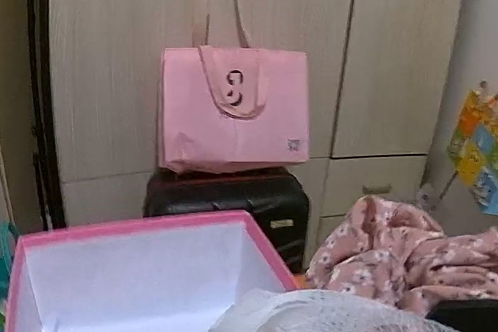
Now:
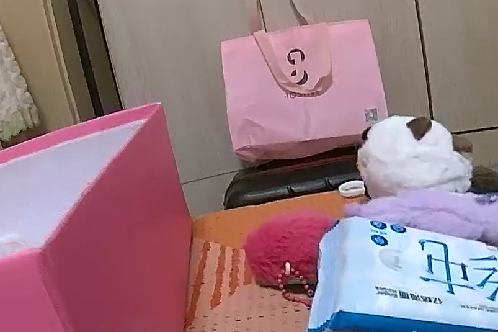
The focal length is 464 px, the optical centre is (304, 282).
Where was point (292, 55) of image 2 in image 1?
[232, 76]
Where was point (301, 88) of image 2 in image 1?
[235, 110]
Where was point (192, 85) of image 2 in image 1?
[124, 83]
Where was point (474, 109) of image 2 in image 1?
[368, 139]
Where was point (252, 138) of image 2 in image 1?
[183, 152]
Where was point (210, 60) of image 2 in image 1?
[147, 61]
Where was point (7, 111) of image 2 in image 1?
out of view
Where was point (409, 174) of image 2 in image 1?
hidden
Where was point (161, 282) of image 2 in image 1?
out of view
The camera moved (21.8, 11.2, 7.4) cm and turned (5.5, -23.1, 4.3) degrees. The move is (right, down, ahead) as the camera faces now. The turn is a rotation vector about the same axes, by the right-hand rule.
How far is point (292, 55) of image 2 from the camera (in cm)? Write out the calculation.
In image 1: (232, 76)
Lens distortion: too large to triangulate
Depth ≈ 86.1 cm
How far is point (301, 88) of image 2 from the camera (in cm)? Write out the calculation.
In image 1: (235, 110)
Lens distortion: too large to triangulate
Depth ≈ 86.6 cm
